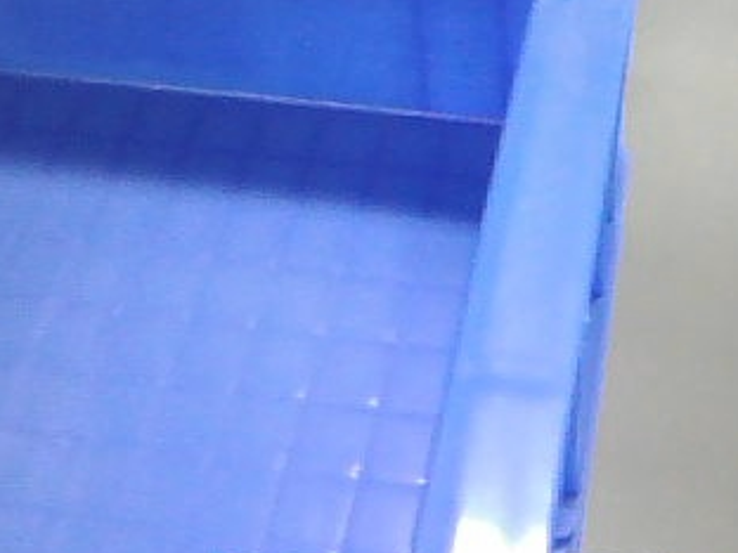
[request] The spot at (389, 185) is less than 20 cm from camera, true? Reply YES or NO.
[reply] NO.
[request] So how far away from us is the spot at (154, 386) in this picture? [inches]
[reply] Around 12.9 in.
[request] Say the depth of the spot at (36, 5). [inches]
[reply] Around 13.8 in.
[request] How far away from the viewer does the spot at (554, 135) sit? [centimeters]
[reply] Around 15.3 cm.
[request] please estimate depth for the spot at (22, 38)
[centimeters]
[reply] Around 36.4 cm.
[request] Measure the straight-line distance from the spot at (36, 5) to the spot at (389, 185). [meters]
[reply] Around 0.114 m.
